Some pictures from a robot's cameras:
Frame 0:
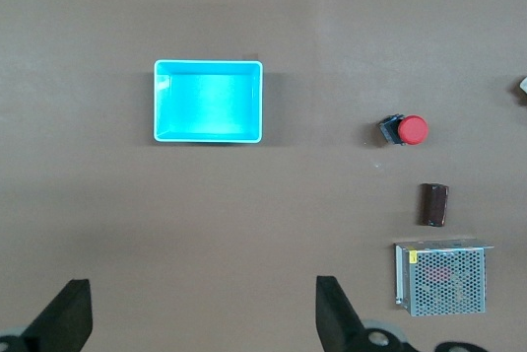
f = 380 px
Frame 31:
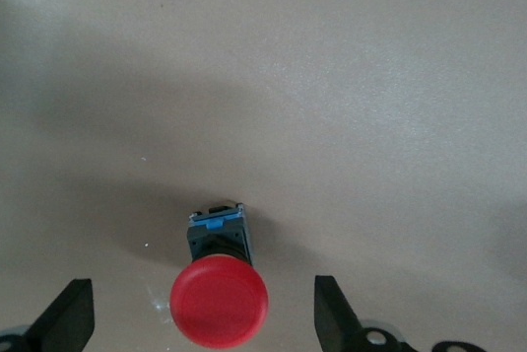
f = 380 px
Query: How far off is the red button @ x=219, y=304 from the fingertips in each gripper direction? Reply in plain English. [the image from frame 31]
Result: 0.6 cm to the right, 0.5 cm down and 0.6 cm back from the fingertips.
